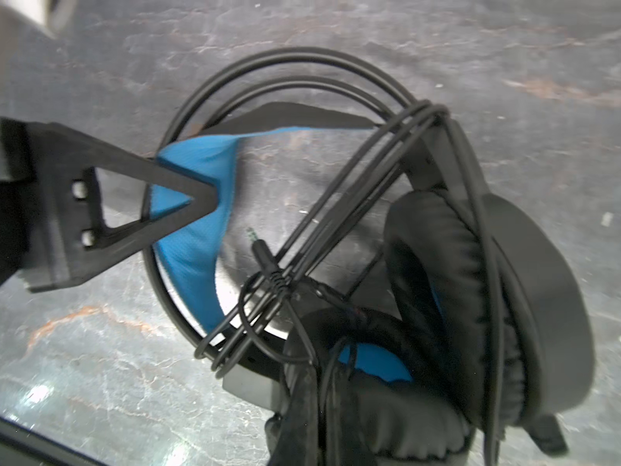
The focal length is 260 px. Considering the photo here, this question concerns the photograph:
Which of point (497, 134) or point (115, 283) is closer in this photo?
point (497, 134)

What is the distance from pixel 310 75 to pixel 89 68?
16.6cm

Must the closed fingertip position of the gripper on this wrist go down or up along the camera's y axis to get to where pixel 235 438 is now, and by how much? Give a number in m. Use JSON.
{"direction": "down", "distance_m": 0.106}

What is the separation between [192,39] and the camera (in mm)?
190

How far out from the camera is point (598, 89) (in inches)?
6.49

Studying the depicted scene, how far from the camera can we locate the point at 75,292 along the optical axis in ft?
0.71

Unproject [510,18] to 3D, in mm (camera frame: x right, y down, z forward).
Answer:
(134, -133, 167)

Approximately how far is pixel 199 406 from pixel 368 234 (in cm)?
18.7

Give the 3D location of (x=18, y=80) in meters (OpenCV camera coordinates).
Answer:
(-0.222, -0.109, 0.207)

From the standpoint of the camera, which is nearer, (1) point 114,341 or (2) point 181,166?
(2) point 181,166

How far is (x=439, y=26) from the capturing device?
172 mm

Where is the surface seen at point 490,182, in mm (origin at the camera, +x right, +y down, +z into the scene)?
(126, -33, 177)

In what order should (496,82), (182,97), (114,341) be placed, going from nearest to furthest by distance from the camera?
(496,82), (182,97), (114,341)

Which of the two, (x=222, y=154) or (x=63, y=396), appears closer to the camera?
(x=222, y=154)

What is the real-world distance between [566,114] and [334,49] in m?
0.16

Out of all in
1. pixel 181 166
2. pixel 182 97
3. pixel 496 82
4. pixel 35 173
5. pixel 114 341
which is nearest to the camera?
pixel 35 173

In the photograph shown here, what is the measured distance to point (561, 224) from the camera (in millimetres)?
174

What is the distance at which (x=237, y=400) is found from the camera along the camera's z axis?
0.21m

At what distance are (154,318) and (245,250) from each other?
0.09 meters

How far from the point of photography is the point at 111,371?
22.0cm

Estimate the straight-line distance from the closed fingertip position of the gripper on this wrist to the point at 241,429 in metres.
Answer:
0.16

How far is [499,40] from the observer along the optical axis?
169 millimetres

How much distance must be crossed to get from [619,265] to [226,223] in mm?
274

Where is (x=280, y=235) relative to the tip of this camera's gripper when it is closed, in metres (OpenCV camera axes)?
(-0.025, -0.048, 0.101)

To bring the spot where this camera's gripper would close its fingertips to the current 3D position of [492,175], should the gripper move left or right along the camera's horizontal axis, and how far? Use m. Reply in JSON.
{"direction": "right", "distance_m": 0.125}

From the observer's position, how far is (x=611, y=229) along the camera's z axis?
0.561 ft

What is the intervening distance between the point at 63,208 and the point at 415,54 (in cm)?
21.5
